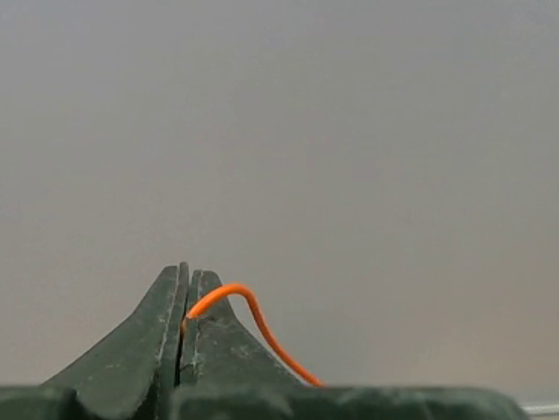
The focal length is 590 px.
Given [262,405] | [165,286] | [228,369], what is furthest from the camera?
[165,286]

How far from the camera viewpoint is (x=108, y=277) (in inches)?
27.68

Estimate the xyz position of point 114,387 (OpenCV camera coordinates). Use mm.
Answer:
(-21, 23, 74)

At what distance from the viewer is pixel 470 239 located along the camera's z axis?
0.792 meters

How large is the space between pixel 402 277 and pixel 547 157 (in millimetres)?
228

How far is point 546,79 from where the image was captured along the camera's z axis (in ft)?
2.338

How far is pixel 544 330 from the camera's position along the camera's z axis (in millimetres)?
892

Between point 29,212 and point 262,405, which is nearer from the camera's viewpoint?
point 262,405

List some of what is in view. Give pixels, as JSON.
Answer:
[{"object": "red-orange cable", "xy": [237, 287]}]

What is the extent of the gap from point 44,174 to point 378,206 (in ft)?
1.299

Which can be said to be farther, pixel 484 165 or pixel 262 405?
pixel 484 165

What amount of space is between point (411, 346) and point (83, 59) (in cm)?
58.1

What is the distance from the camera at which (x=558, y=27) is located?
2.258 feet

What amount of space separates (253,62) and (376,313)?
1.257ft

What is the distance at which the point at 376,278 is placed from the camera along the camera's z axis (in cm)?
78.8

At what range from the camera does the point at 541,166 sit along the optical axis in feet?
2.512

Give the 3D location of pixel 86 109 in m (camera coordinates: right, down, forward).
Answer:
(-0.205, -0.107, 0.610)

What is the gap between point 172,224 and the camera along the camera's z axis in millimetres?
691
